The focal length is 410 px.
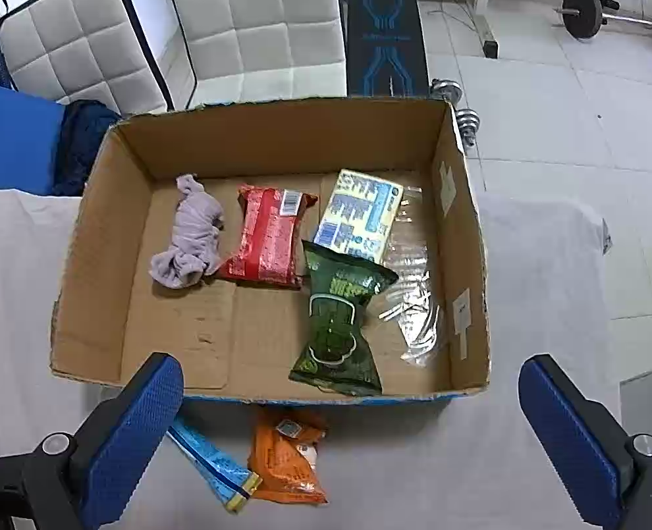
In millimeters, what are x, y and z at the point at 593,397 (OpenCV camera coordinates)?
(250, 132, 312)

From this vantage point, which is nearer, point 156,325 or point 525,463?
point 525,463

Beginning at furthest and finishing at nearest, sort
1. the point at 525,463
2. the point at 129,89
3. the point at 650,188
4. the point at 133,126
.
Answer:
the point at 650,188
the point at 129,89
the point at 133,126
the point at 525,463

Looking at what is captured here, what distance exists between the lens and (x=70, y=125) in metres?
0.782

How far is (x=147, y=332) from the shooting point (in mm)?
369

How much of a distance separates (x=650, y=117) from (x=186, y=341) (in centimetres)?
189.3

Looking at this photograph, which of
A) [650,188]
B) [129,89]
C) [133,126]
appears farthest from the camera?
[650,188]

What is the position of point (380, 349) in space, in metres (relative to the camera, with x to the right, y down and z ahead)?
(0.047, 0.074, 0.348)

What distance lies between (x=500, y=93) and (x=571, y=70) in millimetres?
444

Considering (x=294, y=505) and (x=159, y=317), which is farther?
(x=159, y=317)

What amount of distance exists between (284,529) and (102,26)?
3.151ft

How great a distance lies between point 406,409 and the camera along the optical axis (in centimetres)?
33.1

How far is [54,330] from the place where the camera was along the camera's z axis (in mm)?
265

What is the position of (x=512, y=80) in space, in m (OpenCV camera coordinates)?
(0.726, -0.721, 1.362)

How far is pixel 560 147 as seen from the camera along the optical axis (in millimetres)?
1221

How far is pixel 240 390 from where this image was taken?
1.126ft

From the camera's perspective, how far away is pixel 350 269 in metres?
0.308

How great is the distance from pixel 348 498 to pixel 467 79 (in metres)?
1.491

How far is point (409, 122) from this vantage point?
1.137ft

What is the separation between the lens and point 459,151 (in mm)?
298

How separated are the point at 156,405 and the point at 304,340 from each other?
0.877ft

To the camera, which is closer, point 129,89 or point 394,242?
point 394,242

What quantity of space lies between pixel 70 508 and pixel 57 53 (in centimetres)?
103.1
